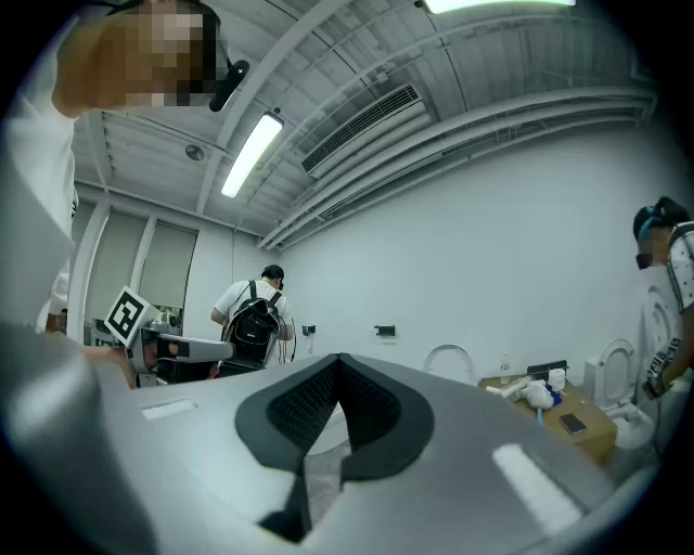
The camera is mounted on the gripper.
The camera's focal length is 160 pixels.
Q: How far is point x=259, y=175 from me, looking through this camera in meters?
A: 1.76m
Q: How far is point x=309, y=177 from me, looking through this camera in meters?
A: 1.91m
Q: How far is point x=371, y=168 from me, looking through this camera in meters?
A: 1.36m
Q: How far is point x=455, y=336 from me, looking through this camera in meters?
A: 1.08m
